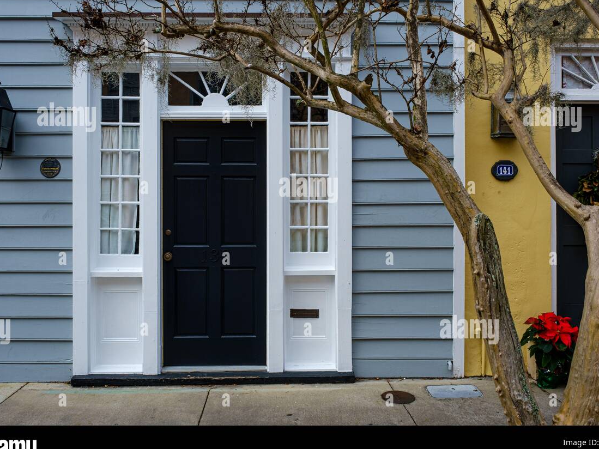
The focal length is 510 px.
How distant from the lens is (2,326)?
5081mm

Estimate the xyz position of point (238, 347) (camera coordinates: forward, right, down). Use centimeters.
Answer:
(524, -63, 126)

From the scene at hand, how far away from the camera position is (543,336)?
475 cm

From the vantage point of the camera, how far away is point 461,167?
507cm

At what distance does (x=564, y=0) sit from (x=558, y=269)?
2646mm

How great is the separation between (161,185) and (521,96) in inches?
135

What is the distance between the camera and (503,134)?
5.05 m

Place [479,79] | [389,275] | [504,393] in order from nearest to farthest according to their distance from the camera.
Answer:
[504,393]
[479,79]
[389,275]

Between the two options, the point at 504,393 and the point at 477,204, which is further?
the point at 477,204

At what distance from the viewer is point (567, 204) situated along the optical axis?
2.89 m

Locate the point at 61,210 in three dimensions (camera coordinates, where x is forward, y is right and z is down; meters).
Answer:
(5.06, -2.36, -0.14)

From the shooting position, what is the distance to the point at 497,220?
514cm

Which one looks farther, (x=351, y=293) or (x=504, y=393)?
(x=351, y=293)

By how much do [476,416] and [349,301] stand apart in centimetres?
153

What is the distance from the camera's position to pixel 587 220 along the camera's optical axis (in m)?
2.82

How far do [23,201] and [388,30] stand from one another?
13.3 feet

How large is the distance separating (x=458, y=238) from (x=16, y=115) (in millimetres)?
4601

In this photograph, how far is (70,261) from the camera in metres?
5.07

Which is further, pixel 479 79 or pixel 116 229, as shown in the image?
pixel 116 229

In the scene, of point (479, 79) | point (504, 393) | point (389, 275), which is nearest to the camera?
point (504, 393)

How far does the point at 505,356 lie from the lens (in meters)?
2.78

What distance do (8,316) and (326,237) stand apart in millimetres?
3260

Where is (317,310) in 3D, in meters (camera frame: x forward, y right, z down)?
(5.25, 0.19, 0.89)
